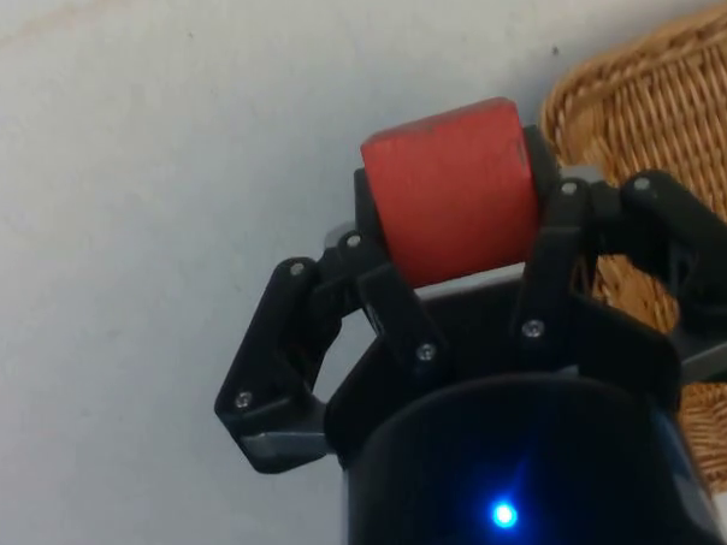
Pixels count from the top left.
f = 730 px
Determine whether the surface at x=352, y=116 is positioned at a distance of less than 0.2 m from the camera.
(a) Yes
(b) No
(b) No
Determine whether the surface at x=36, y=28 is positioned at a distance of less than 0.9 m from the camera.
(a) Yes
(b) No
(a) Yes
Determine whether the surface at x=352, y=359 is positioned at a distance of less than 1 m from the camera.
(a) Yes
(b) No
(a) Yes
